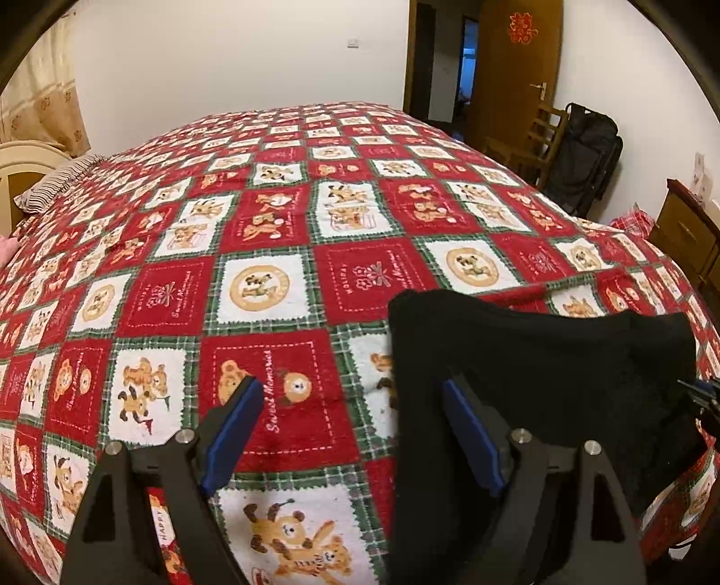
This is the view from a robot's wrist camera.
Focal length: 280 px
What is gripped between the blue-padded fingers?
Nothing, they are open.
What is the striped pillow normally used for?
It is used to support the head while resting or sleeping.
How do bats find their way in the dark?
Many bats use echolocation, making calls and listening for the echoes.
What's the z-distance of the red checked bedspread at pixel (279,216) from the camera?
~297 millimetres
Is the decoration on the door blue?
No, it's red.
